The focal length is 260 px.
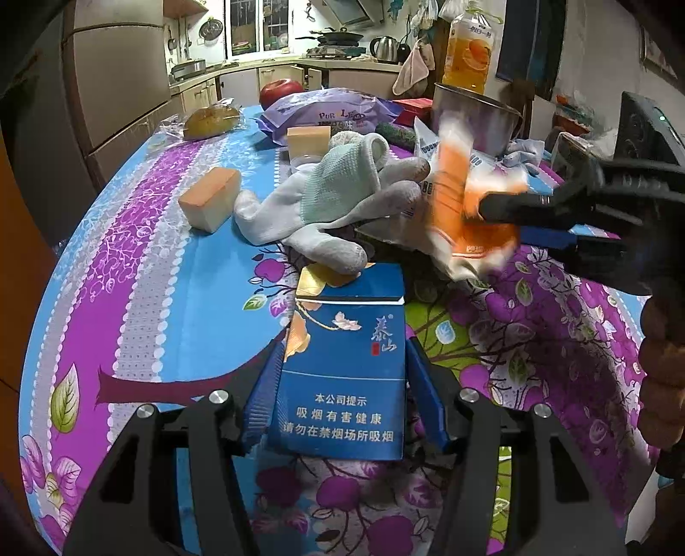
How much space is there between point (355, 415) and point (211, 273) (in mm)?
126

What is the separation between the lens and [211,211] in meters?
0.168

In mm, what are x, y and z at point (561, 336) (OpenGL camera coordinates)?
(153, -38, -136)

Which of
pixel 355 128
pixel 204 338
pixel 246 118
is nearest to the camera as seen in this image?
pixel 204 338

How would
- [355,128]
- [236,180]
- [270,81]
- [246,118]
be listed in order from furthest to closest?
[270,81] → [246,118] → [355,128] → [236,180]

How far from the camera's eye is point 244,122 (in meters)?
0.360

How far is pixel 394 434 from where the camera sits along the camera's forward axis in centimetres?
9.0

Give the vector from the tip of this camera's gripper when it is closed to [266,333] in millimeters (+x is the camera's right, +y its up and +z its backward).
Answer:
(-41, 8, -3)

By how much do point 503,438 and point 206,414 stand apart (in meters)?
0.090

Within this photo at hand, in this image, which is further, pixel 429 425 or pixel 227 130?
pixel 227 130

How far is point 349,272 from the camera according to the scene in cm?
13.7

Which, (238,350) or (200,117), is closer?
(238,350)

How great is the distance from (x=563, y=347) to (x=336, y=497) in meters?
0.168

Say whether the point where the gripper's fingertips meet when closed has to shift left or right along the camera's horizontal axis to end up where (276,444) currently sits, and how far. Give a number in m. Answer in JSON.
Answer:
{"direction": "left", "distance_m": 0.029}

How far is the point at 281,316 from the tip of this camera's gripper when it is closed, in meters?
0.040

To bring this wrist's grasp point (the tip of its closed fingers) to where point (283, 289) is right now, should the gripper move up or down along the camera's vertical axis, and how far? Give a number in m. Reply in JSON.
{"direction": "up", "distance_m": 0.031}

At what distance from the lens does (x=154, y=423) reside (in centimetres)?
5.4

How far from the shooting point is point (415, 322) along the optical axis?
142 millimetres

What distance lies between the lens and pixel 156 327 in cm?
12.8

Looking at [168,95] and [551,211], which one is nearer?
[551,211]

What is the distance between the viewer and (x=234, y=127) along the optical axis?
339 millimetres

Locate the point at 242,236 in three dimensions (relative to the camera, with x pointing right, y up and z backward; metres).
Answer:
(-0.075, 0.034, -0.180)

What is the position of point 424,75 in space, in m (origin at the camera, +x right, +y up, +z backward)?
(0.412, 1.082, -1.008)

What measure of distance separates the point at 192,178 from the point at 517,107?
1824 millimetres

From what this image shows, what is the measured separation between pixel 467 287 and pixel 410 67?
145.0 cm

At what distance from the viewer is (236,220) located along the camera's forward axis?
6.61 inches

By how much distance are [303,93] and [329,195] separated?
25.8 cm
